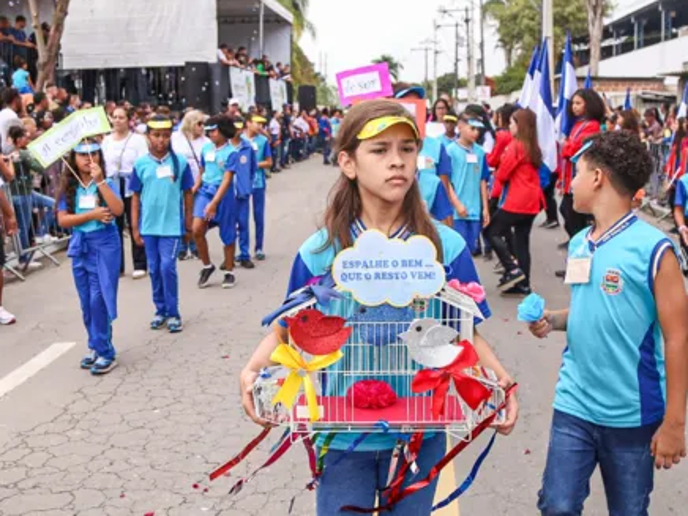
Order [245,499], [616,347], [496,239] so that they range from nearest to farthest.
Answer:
[616,347]
[245,499]
[496,239]

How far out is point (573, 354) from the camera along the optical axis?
126 inches

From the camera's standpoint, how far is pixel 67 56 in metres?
23.3

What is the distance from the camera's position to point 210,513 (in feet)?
13.9

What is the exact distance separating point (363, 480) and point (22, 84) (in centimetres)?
1599

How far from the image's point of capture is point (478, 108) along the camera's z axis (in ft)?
31.5

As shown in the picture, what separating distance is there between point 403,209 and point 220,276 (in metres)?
7.94

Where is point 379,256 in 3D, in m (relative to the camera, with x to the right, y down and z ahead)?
(0.10, 0.00, 2.36)

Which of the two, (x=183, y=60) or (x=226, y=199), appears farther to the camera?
(x=183, y=60)

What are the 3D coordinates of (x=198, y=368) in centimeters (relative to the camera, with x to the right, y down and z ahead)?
(-109, 82, 663)

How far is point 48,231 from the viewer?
12.2 m

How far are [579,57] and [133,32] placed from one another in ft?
155

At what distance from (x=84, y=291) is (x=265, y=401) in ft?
14.7

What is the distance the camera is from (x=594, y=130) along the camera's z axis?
338 inches

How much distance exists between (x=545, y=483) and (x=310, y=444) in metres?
1.07

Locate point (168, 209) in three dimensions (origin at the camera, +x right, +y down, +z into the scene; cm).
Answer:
(-157, -44, 790)

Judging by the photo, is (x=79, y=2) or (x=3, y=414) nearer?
(x=3, y=414)

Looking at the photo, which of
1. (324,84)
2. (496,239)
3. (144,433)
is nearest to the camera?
(144,433)

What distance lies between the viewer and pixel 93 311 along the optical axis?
660 cm

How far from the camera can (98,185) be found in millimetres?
6559

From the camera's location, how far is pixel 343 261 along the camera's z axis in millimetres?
2373

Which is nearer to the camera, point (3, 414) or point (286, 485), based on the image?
point (286, 485)

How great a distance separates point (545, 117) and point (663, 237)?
702 centimetres
